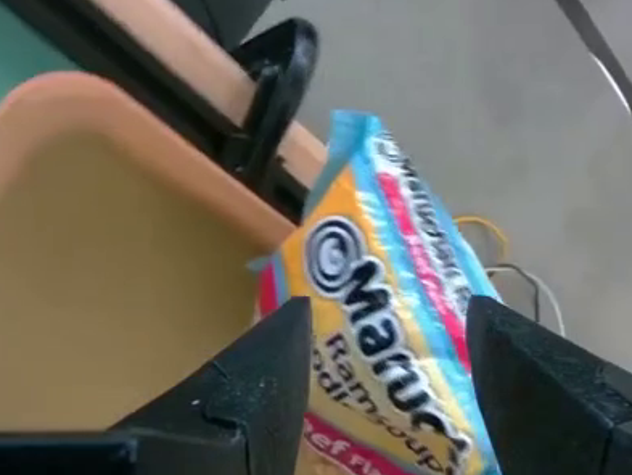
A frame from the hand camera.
### Give me the range from the camera to the pale yellow Maruchan packet at pixel column 388, row 327.
0.157 m

### Give me the range from the camera to the point at column 332, row 49.
1.165 m

### Give me the range from the camera to the point at column 233, row 408.
0.064 m

### Give me the range from the camera to the point at column 410, row 116.
1.266 m

### Give me the range from the camera to the point at column 513, row 293.
1.459 m

### Give me the range from the camera to the point at column 79, row 132.
0.208 m

